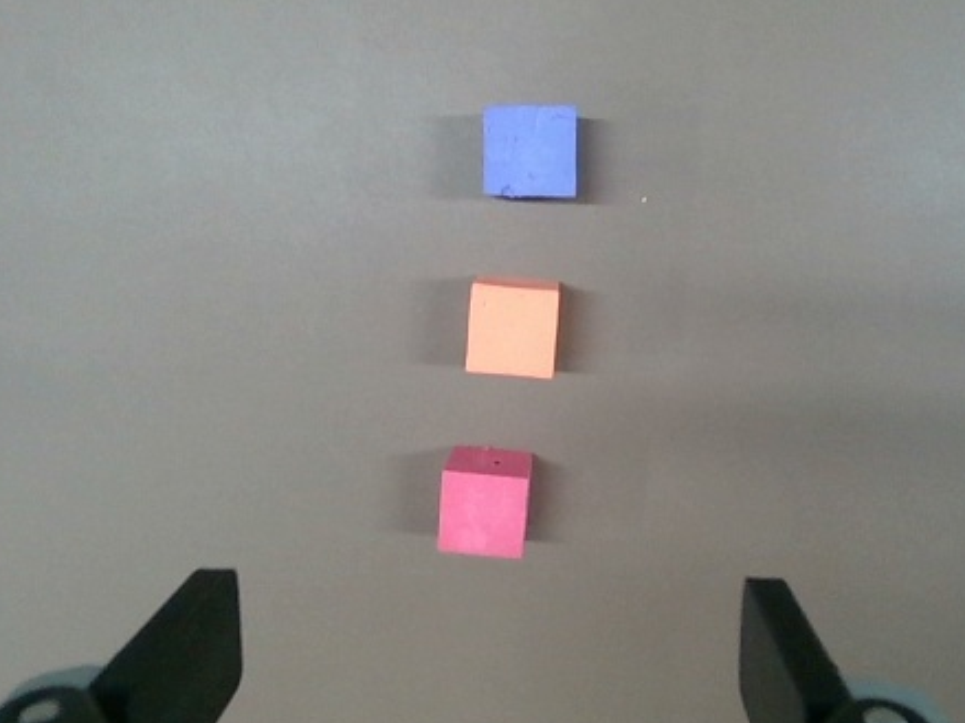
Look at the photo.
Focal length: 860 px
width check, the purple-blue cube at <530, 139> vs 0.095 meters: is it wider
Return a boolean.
False
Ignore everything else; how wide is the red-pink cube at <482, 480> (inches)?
My estimate is 2.4 inches.
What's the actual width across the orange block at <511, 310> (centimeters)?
I'd estimate 5.9 centimeters.
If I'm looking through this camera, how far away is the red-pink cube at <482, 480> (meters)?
I'd estimate 0.593 meters.
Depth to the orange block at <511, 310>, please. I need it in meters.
Approximately 0.568 meters.
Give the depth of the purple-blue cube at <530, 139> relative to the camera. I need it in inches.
Its depth is about 22.1 inches.
